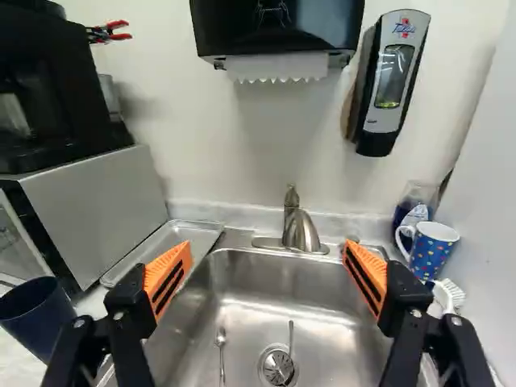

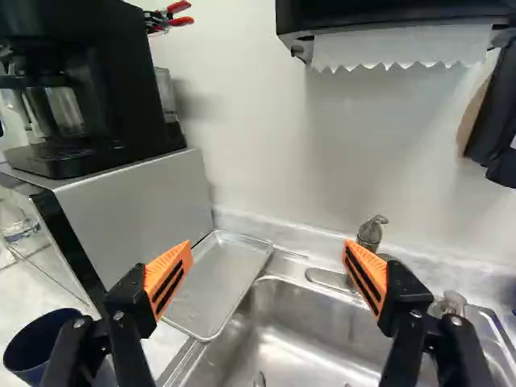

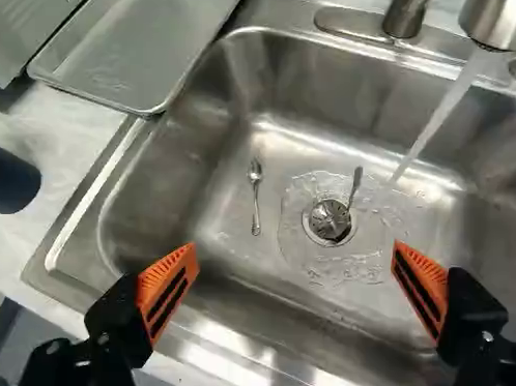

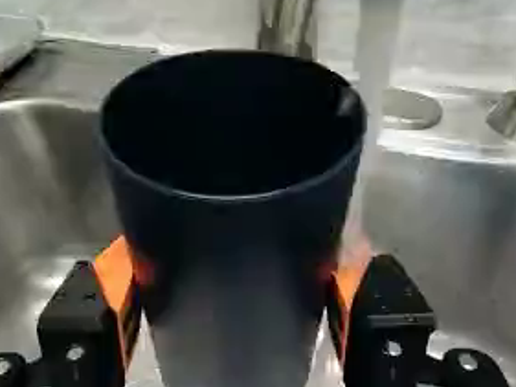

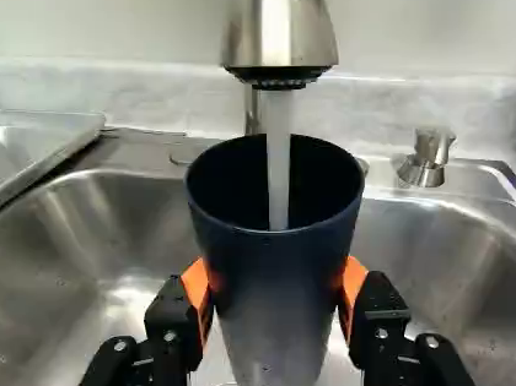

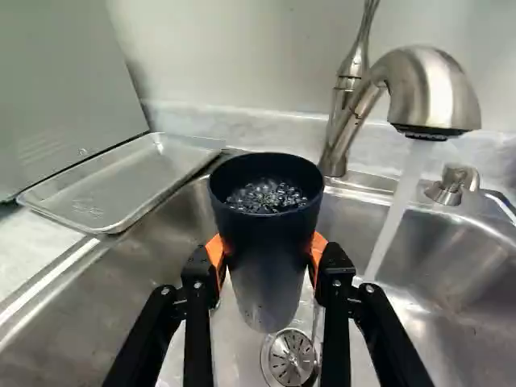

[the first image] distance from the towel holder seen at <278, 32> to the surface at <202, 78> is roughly 34 centimeters
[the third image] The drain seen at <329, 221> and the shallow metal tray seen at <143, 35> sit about 46 centimeters from each other.
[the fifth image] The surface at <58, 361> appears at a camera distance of 38 centimeters.
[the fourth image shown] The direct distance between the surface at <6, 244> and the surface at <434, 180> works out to 39 centimeters.
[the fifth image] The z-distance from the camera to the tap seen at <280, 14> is 12 centimeters.
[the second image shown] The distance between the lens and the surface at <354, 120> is 44 centimeters.
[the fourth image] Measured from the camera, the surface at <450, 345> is 41 centimeters away.
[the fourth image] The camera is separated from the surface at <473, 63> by 41 centimeters.
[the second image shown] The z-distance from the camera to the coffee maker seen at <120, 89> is 36 centimeters.
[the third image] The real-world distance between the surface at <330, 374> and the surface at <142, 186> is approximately 32 centimeters.
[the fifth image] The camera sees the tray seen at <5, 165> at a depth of 40 centimeters.
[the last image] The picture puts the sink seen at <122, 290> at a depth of 28 centimeters.
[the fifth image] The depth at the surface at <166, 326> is 12 centimeters.
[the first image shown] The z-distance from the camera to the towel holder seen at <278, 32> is 32 centimeters.
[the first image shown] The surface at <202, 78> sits 57 centimeters from the camera.
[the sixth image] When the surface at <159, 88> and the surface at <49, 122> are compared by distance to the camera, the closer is the surface at <49, 122>.
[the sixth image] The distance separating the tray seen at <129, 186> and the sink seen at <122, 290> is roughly 18 centimeters.
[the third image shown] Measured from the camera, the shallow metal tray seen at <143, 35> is 42 centimeters away.
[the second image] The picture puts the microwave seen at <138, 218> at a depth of 41 centimeters.
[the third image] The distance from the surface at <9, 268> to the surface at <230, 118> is 38 centimeters.
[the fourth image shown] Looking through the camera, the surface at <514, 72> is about 41 centimeters away.
